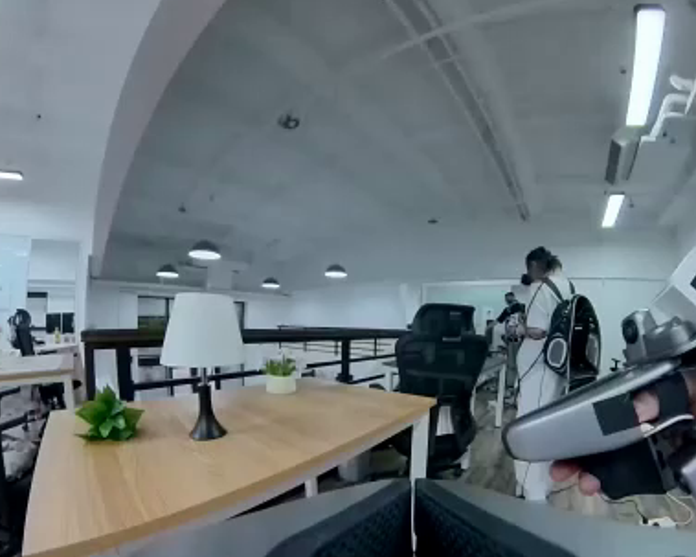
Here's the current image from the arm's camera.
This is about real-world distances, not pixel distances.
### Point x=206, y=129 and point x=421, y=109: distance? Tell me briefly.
2.9 m or so.

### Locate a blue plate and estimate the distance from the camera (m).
I can't see the blue plate here.

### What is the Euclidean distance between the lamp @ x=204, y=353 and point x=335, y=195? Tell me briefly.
It comes to 5.4 m.

